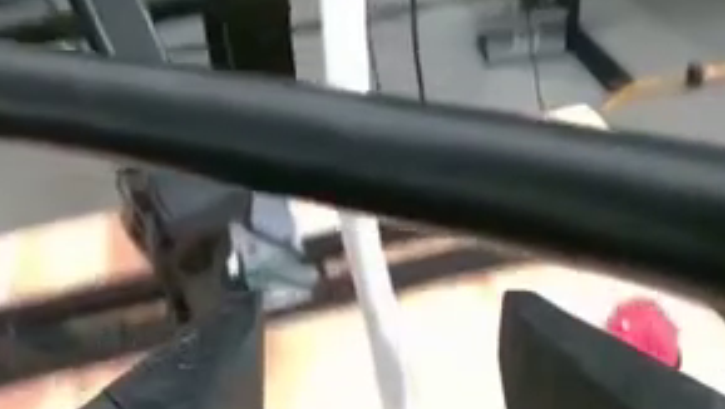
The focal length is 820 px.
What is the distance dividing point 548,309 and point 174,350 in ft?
0.146

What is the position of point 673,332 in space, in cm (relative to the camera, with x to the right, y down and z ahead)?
(17.8, 7.3, 47.9)

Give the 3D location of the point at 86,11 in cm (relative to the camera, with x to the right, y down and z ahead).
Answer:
(-17.5, -12.2, 49.8)

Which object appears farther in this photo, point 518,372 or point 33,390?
point 33,390

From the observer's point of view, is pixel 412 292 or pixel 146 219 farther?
pixel 412 292

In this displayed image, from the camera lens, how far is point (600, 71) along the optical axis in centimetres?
238.2

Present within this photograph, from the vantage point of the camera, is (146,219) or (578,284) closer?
(146,219)

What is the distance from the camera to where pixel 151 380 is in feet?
0.250

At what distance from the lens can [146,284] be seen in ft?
2.126

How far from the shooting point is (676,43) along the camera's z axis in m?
2.500

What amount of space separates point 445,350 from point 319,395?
98 millimetres

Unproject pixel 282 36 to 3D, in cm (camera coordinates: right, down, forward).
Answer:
(-9.4, -19.3, 92.3)

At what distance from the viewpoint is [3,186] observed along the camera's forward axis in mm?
2121

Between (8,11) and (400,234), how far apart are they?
1.522ft

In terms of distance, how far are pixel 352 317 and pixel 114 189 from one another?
1573 millimetres

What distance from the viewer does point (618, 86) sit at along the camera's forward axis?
7.595ft

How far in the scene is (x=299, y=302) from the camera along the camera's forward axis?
2.065ft

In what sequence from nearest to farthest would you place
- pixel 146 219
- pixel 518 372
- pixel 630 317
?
pixel 518 372 < pixel 630 317 < pixel 146 219

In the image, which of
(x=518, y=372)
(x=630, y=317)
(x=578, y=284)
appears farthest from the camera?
(x=578, y=284)

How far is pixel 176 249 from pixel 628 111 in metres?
1.894

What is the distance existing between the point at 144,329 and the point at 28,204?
1.605 metres

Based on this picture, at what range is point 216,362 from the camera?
3.17 inches

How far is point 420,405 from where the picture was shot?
22.14 inches
